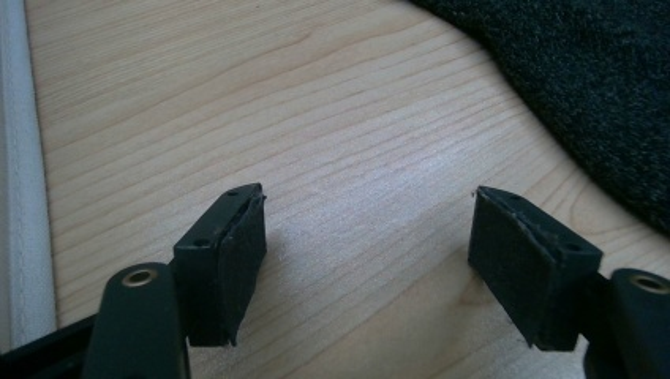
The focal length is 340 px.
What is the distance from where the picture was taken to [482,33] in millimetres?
216

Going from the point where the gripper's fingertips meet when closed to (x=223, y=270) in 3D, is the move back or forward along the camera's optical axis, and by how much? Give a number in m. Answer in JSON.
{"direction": "back", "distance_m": 0.043}

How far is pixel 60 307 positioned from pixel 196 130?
0.302ft

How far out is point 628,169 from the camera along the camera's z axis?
0.526 feet

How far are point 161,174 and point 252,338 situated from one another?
0.08 m

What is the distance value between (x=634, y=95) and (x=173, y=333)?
240 millimetres

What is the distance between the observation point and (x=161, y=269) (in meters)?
0.07

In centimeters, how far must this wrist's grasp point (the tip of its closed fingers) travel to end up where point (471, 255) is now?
4.8

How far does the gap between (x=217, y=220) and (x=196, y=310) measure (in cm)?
2.0

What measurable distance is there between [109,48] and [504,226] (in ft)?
0.72

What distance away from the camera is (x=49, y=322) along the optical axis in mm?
116

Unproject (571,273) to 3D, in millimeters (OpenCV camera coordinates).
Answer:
(50, 18, 72)

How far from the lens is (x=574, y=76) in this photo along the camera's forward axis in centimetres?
19.4

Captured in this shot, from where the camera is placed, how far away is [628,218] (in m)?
0.16

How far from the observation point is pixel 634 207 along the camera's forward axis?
6.13 inches

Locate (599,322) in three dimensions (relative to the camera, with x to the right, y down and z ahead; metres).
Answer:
(0.053, 0.027, 0.069)

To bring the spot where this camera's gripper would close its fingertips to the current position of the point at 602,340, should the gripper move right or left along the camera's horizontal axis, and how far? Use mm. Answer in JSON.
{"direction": "right", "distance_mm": 43}

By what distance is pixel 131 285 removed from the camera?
6.4 centimetres

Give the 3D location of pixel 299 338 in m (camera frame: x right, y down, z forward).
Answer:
(-0.013, 0.054, 0.123)

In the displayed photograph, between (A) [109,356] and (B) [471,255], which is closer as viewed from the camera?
(A) [109,356]

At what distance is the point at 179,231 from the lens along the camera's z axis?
133mm

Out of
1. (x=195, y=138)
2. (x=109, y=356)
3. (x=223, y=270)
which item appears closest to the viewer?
(x=109, y=356)

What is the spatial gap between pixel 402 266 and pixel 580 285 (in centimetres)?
8.6

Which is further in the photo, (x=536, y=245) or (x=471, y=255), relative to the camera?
(x=471, y=255)

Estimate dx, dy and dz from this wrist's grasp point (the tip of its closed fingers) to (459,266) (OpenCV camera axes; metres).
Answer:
(0.046, 0.027, 0.039)

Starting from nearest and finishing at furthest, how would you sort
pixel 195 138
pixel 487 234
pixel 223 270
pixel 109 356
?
pixel 109 356 < pixel 223 270 < pixel 487 234 < pixel 195 138
